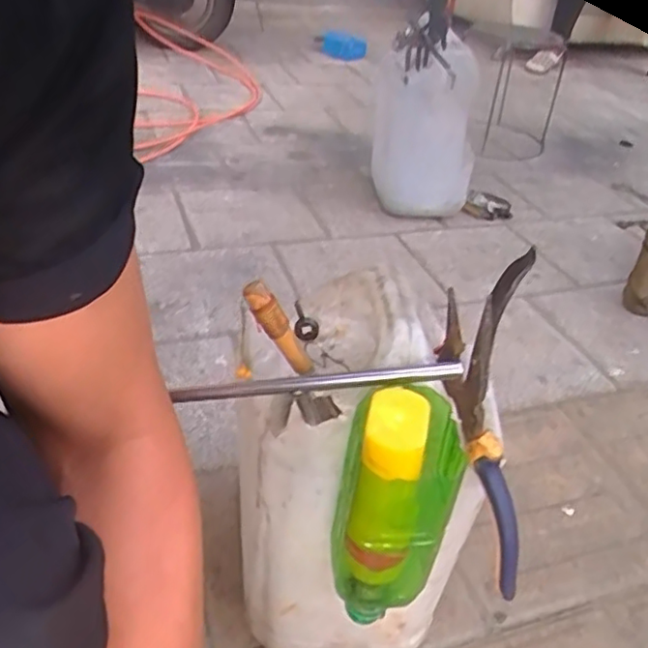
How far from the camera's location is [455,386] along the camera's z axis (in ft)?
1.243

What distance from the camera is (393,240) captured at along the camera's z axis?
1.164m

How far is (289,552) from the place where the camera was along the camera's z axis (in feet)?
1.488

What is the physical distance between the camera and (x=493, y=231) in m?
1.176

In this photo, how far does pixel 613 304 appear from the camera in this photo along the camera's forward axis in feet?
3.484

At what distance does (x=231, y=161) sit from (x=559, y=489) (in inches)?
39.08

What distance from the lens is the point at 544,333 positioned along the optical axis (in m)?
0.954

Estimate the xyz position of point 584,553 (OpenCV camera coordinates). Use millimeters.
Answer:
(268, 237, 654)

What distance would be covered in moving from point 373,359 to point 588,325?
2.476 feet

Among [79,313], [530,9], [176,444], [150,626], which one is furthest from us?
[530,9]

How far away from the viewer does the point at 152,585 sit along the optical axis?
1.077 ft

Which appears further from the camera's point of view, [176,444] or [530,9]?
[530,9]

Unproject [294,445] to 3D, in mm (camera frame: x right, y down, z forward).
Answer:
(-18, 76, 398)

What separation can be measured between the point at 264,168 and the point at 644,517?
0.996 meters

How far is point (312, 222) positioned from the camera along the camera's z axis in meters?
1.196

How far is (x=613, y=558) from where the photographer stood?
0.654 metres

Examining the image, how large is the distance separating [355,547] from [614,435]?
54.3 centimetres

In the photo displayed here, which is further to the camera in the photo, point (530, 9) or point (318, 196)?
point (530, 9)

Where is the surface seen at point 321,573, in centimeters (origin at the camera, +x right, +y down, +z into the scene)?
(-0.2, 18.4, 46.9)

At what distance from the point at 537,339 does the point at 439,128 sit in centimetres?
42.0

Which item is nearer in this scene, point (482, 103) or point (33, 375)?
point (33, 375)

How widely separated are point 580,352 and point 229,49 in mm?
1554

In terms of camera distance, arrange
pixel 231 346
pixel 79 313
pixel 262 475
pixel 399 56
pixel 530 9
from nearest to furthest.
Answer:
pixel 79 313 → pixel 262 475 → pixel 231 346 → pixel 399 56 → pixel 530 9
